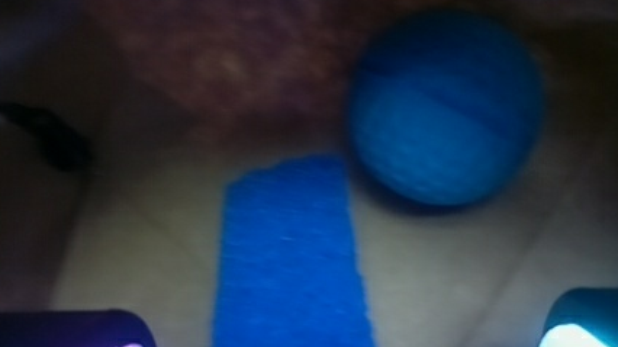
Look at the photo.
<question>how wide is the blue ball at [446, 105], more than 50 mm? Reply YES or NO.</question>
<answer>NO.</answer>
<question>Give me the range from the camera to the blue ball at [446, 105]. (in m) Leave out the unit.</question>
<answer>0.088</answer>
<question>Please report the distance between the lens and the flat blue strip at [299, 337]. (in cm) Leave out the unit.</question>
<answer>7.8</answer>
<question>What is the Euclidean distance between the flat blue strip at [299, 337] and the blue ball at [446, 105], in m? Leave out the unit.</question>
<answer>0.049</answer>
